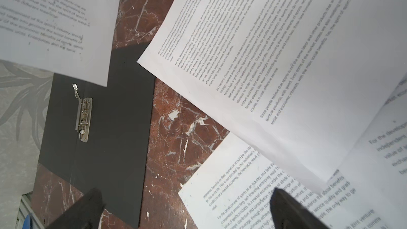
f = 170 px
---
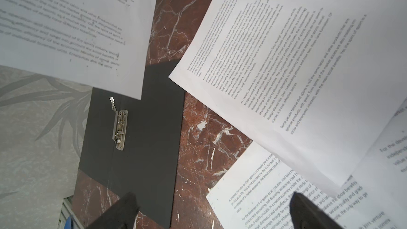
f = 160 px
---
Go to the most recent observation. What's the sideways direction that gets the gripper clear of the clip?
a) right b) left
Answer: a
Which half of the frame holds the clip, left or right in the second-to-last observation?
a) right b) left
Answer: b
